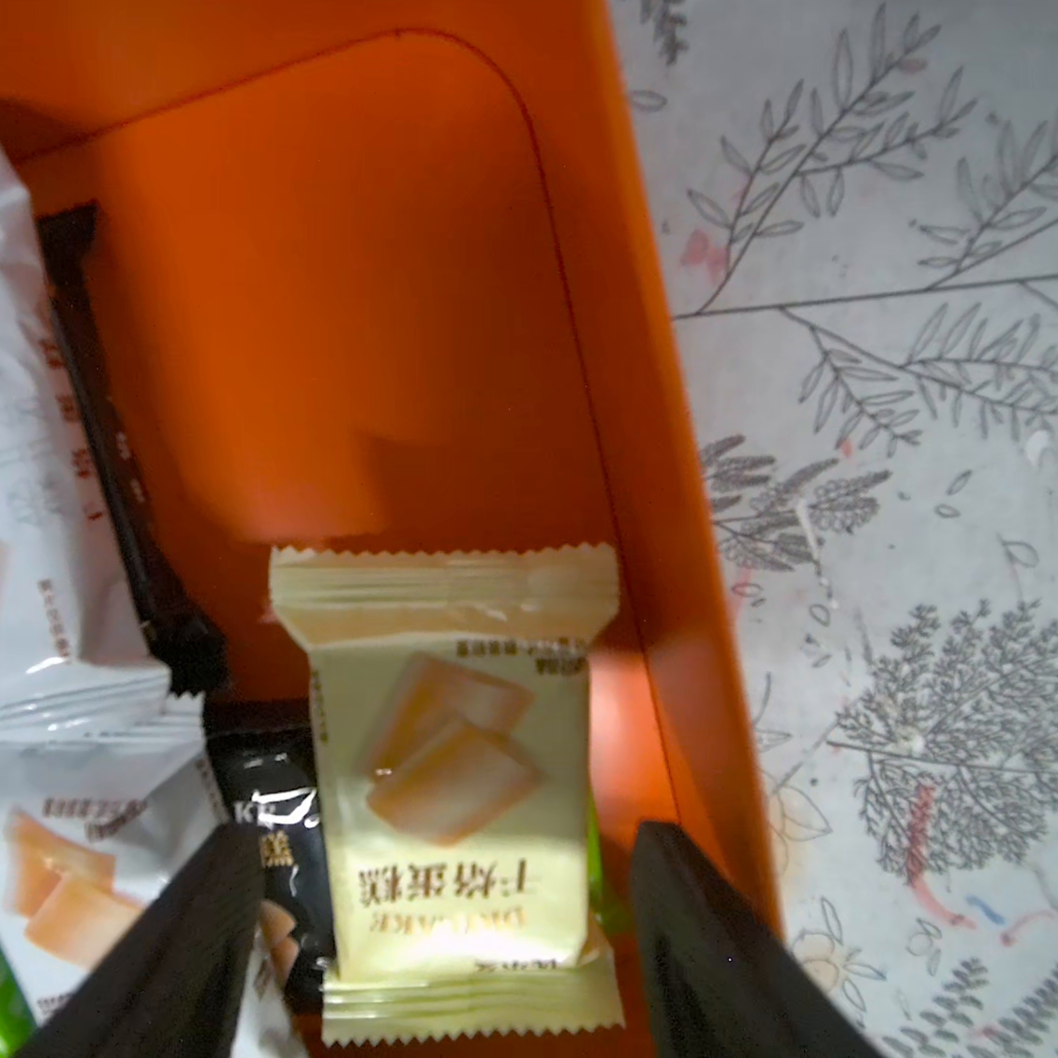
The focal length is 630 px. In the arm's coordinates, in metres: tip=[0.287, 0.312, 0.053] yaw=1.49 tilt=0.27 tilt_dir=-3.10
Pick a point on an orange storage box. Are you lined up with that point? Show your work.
Orange storage box: at (339, 125)
Going straight down, the gripper lands at: (450, 829)
Gap right in the picture ≈ -0.021 m
Gap up in the picture ≈ 0.107 m
Picture right, in the arm's axes = (cos(yaw), sin(yaw)) = (cos(1.49), sin(1.49)) = (0.081, 0.997)
Picture up, in the arm's axes = (-sin(yaw), cos(yaw)) = (-0.997, 0.081)
Move = gap right * picture right + gap up * picture up = -0.021 * (0.081, 0.997) + 0.107 * (-0.997, 0.081) = (-0.108, -0.012) m
New position = tip + move = (0.287, 0.312) + (-0.108, -0.012) = (0.179, 0.300) m
Length of the move = sqrt((-0.108)^2 + (-0.012)^2) = 0.109 m
Lined up (within 0.02 m)? 0.109 >= 0.02, so no
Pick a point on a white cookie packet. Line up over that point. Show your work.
White cookie packet: at (73, 827)
Going straight down, the gripper lands at: (450, 829)
Gap right in the picture ≈ -0.060 m
Gap up in the picture ≈ 0.001 m
Picture right, in the arm's axes = (cos(yaw), sin(yaw)) = (cos(1.49), sin(1.49)) = (0.081, 0.997)
Picture up, in the arm's axes = (-sin(yaw), cos(yaw)) = (-0.997, 0.081)
Move = gap right * picture right + gap up * picture up = -0.060 * (0.081, 0.997) + 0.001 * (-0.997, 0.081) = (-0.006, -0.060) m
New position = tip + move = (0.287, 0.312) + (-0.006, -0.060) = (0.281, 0.252) m
Length of the move = sqrt((-0.006)^2 + (-0.060)^2) = 0.060 m
Lined up before the move (within 0.02 m)? 0.060 >= 0.02, so no
